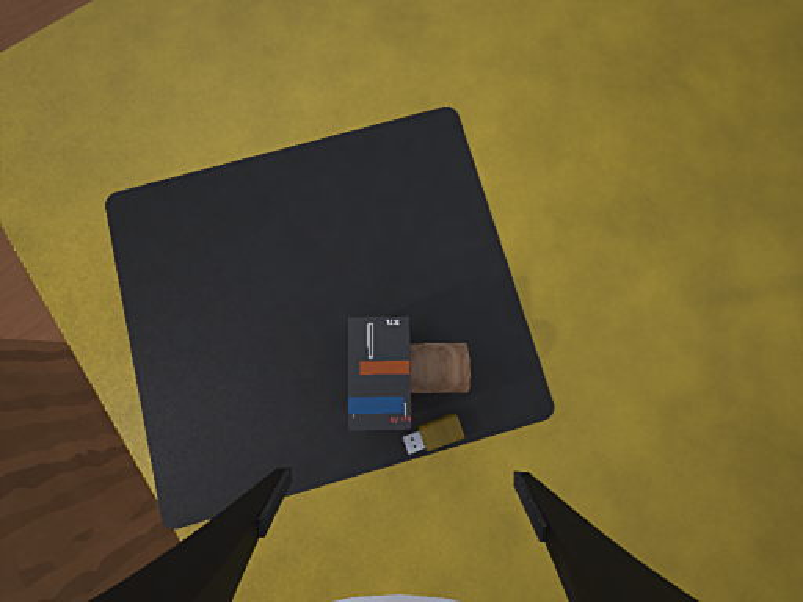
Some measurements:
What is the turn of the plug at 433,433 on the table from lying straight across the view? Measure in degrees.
20
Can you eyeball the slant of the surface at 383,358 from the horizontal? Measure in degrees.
0
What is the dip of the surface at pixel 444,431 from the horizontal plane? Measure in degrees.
0
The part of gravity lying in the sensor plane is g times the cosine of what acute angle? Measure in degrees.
81
